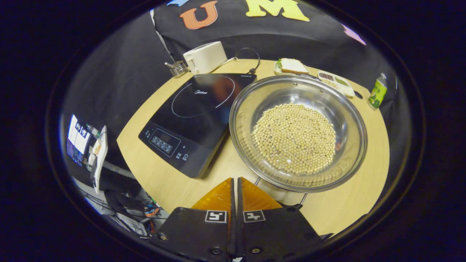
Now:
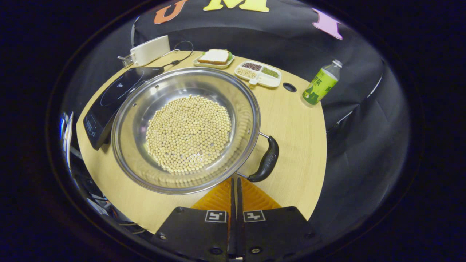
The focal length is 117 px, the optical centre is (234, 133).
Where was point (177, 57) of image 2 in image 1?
[245, 65]
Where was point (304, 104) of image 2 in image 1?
[371, 108]
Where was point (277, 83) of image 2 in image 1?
[352, 92]
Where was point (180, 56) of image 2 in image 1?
[247, 64]
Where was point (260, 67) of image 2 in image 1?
[332, 76]
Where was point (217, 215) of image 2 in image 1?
on the gripper
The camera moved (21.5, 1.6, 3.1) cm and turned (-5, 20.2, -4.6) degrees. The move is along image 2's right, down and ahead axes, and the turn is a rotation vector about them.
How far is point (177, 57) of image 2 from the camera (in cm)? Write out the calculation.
Same point in image 1: (245, 65)
Lens distortion: too large to triangulate
Estimated depth ≈ 42.0 cm
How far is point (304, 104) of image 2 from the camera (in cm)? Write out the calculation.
Same point in image 1: (371, 108)
Lens distortion: too large to triangulate
Estimated depth ≈ 32.6 cm
